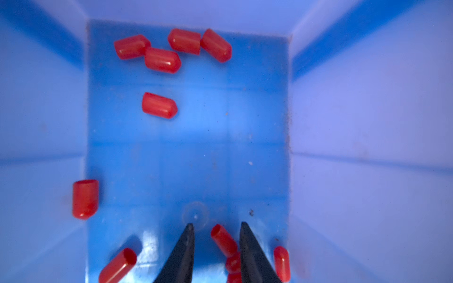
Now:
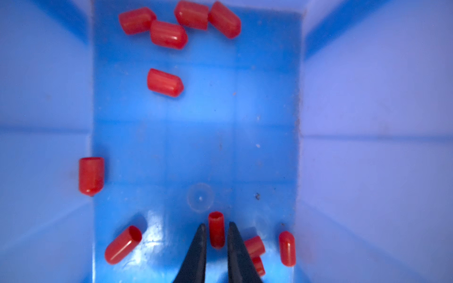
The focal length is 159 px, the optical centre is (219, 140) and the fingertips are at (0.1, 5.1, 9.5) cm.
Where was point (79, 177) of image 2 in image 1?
[73, 201]
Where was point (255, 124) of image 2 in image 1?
[248, 143]
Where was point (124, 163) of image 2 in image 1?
[119, 184]
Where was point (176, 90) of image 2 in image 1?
[170, 113]
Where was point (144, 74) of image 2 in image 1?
[138, 98]
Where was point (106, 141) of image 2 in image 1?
[101, 163]
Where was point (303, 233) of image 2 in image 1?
[297, 247]
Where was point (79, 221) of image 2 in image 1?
[72, 246]
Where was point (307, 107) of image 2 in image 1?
[296, 125]
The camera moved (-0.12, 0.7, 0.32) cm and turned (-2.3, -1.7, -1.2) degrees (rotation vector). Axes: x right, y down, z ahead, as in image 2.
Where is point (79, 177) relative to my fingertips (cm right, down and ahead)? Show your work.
Match in image 1: (73, 201)
Lens distortion: small, but non-square pixels can throw off triangulation
Depth: about 8.4 cm
Right of the camera: about -7.4 cm
Down from the camera: about 1.8 cm
From the fingertips = (right, down, depth) - fingertips = (-7.4, 1.8, 8.4) - (0.1, 5.1, 9.5) = (-7.5, -3.3, -1.1) cm
Between the fingers? no
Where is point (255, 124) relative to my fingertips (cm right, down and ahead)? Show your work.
Match in image 1: (248, 143)
Lens distortion: small, but non-square pixels can throw off triangulation
Depth: about 10.2 cm
Right of the camera = (x - centre x) * depth / focal length = (255 - 219) * 10.2 / 159 = 2.3 cm
Down from the camera = (y - centre y) * depth / focal length = (124 - 140) * 10.2 / 159 = -1.0 cm
From the fingertips = (right, down, depth) - fingertips = (2.3, -1.0, 10.2) - (0.1, 5.1, 9.5) = (2.2, -6.1, 0.7) cm
Between the fingers? no
